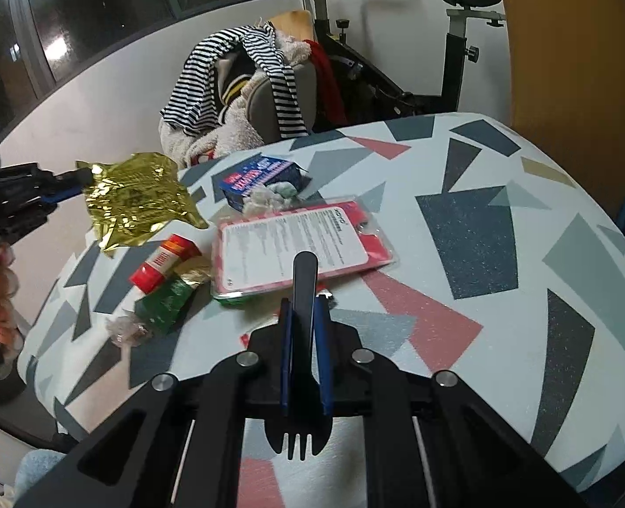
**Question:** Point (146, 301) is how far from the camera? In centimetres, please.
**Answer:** Maybe 25.4 cm.

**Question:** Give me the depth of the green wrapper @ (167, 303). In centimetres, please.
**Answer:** I'd estimate 24.3 cm.

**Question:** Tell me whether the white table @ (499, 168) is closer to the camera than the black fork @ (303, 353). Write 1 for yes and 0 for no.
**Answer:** 0

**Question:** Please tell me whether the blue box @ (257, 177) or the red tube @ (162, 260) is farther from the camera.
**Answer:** That would be the blue box.

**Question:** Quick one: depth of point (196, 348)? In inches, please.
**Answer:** Its depth is about 8.8 in.

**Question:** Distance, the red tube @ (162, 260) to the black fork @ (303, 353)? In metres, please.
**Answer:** 0.261 m

